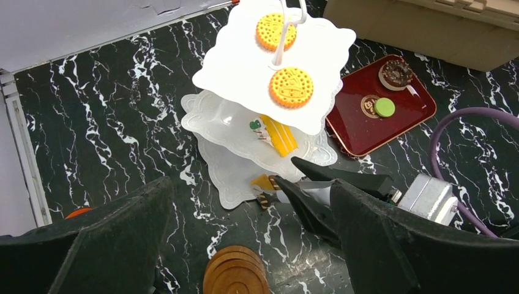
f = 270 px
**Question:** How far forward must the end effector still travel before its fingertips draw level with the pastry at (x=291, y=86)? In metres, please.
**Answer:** About 0.155m, forward only.

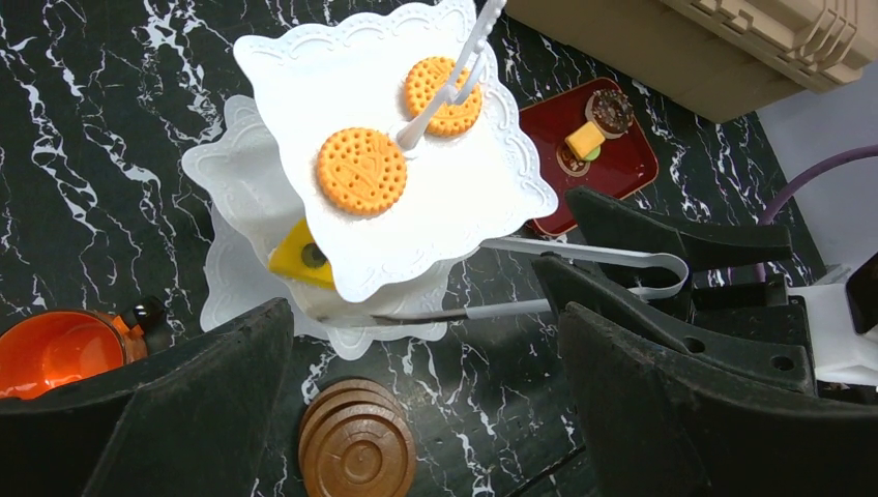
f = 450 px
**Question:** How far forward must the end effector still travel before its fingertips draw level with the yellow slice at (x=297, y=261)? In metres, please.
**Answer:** About 0.119m, forward only.

